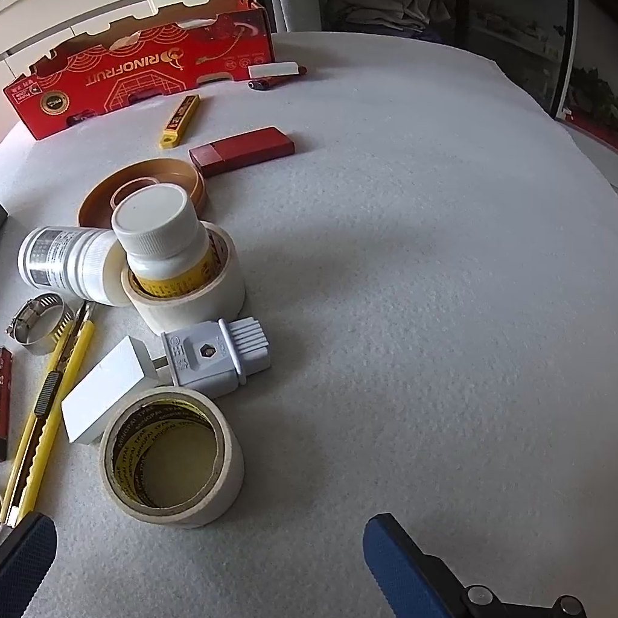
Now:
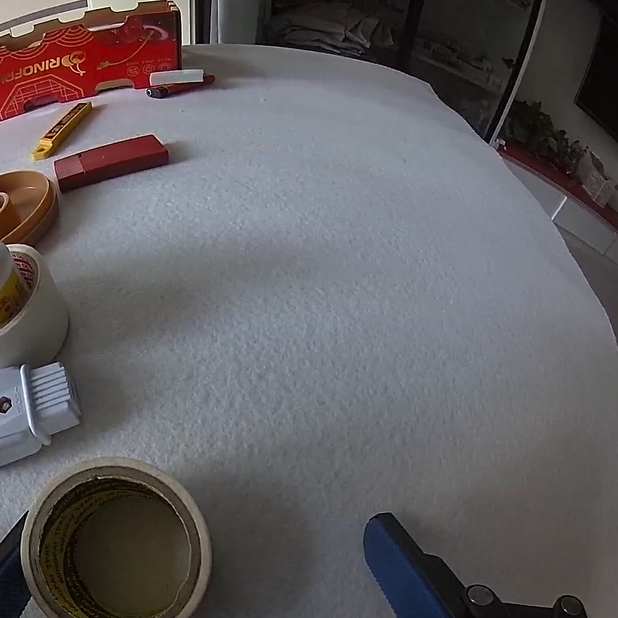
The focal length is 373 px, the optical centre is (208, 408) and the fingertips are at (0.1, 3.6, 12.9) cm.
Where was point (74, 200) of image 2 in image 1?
[218, 185]
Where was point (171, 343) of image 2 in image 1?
[334, 303]
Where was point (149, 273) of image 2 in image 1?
[305, 248]
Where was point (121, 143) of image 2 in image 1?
[248, 135]
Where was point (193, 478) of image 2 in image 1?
[364, 408]
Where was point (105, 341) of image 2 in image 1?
[279, 302]
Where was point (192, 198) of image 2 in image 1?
[325, 185]
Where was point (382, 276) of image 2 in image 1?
[485, 252]
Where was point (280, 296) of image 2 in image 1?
[411, 268]
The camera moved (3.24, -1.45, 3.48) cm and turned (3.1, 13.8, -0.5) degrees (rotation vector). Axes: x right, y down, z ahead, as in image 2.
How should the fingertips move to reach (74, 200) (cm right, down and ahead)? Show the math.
In image 1: (218, 185)
Lens distortion: too large to triangulate
Estimated depth ~ 17.7 cm
Right of the camera ~ -7.6 cm
Down from the camera ~ -11.7 cm
From the fingertips = (right, down, depth) - fingertips = (-7.6, -11.7, 17.7) - (0.1, 3.6, 12.9) = (-7.7, -15.3, 4.8) cm
Between the fingers? no
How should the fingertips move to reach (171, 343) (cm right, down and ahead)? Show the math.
In image 1: (334, 303)
Lens distortion: too large to triangulate
Estimated depth ~ 13.8 cm
Right of the camera = (x - centre x) * depth / focal length = (171 - 208) * 13.8 / 373 = -1.4 cm
Down from the camera = (y - centre y) * depth / focal length = (343 - 408) * 13.8 / 373 = -2.4 cm
From the fingertips = (right, down, depth) - fingertips = (-1.4, -2.4, 13.8) - (0.1, 3.6, 12.9) = (-1.5, -6.0, 0.9) cm
Between the fingers? no
